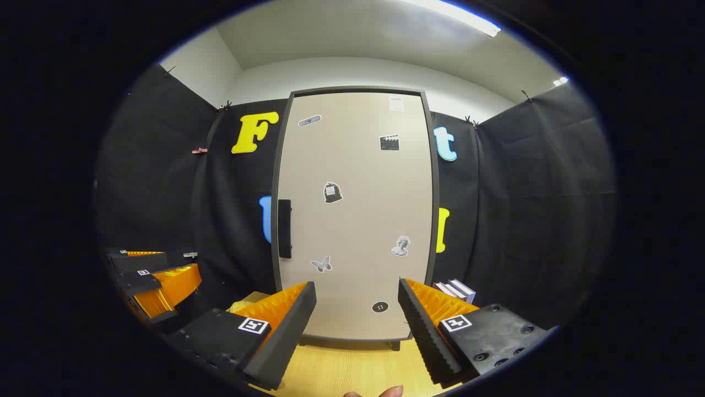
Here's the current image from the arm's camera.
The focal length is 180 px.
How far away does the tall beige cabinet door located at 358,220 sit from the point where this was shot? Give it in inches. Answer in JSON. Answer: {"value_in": 13.8}
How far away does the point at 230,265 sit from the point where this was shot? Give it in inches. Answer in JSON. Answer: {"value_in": 31.6}
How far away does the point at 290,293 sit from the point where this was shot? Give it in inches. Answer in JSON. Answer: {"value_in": 4.6}
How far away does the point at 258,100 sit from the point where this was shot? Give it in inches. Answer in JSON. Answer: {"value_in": 34.8}
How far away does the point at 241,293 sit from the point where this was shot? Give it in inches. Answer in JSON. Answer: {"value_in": 32.3}
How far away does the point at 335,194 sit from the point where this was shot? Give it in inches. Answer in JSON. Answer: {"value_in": 14.0}
